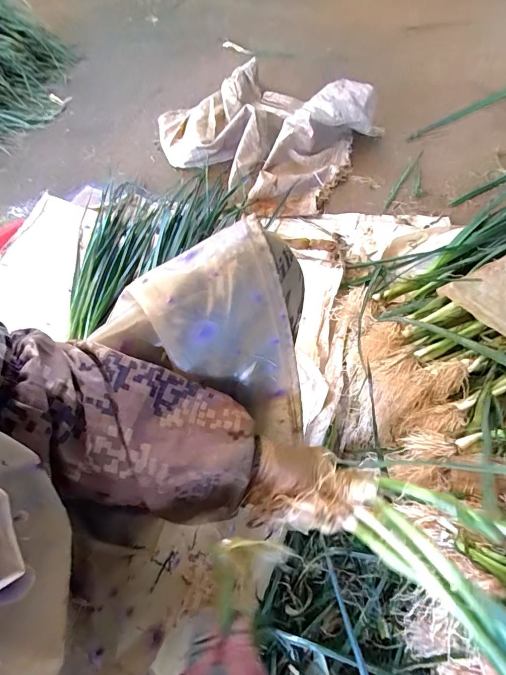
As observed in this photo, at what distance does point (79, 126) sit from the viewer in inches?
53.41

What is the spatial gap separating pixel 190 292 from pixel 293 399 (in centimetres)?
16.7

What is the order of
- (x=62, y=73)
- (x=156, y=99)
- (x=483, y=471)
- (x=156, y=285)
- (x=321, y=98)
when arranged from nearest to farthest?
(x=156, y=285) < (x=483, y=471) < (x=321, y=98) < (x=156, y=99) < (x=62, y=73)

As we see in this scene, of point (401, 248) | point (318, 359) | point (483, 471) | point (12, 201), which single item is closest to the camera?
point (483, 471)

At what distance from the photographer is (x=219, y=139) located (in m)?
1.053

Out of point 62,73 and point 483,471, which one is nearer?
point 483,471

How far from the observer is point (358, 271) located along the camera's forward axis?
850mm

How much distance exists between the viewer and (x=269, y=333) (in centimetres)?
36.8

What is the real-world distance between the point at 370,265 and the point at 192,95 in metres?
1.039

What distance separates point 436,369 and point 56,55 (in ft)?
6.141

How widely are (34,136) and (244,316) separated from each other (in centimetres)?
140.8

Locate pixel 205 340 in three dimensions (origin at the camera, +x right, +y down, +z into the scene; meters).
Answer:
(-0.043, 0.003, 0.348)

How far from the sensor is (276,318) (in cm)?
36.5

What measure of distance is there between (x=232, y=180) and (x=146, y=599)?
0.946 meters

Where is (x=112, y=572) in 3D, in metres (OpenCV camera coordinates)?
(-0.123, 0.206, 0.333)

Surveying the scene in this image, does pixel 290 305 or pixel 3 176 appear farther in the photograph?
pixel 3 176

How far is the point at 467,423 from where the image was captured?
0.504 meters

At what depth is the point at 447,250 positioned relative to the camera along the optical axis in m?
0.775

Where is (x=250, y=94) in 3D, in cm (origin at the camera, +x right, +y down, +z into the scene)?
(-0.9, -75.9, 119.1)

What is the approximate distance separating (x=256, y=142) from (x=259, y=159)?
2.07 inches

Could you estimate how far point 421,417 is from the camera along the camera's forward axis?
542mm

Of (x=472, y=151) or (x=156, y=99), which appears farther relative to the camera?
(x=156, y=99)

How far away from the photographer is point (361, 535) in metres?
0.355
